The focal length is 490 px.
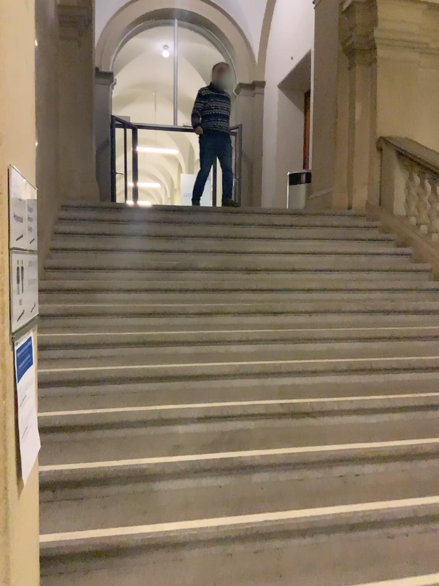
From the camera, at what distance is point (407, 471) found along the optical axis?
8.19 ft

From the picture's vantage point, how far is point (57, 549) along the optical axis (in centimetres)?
197

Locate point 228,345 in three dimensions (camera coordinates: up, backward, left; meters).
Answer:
(-0.40, -3.33, -0.07)

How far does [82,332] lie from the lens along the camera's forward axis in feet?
10.7

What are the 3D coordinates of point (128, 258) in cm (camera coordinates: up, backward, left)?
(24, -416, 78)

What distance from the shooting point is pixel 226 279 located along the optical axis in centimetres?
405

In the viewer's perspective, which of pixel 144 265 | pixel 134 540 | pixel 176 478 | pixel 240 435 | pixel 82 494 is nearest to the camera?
pixel 134 540

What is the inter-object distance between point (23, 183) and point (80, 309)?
2277mm

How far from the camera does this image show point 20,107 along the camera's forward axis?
122 centimetres

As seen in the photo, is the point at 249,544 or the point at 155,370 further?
the point at 155,370

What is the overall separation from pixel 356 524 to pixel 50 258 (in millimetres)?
3000

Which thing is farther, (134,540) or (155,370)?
(155,370)

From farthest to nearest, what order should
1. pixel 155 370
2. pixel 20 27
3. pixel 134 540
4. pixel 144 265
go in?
pixel 144 265 → pixel 155 370 → pixel 134 540 → pixel 20 27

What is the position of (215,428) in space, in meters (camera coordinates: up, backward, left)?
(-0.77, -2.64, 0.02)

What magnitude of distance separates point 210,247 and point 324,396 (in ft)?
6.73

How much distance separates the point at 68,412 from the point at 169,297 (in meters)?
1.34

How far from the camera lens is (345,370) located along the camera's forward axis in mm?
3186

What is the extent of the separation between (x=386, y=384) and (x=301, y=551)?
1312 millimetres

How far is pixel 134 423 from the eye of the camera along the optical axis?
2.61 metres

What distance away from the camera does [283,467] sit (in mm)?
2484

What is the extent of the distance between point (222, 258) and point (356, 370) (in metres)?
1.68

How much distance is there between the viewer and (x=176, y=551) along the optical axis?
2.06m
